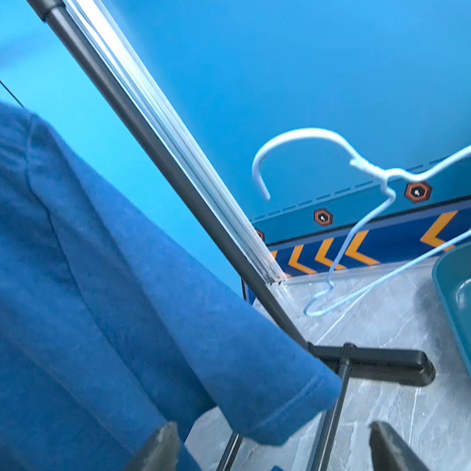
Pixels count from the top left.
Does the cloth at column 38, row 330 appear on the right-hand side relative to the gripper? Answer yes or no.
no
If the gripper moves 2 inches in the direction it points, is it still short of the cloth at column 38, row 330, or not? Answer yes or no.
yes
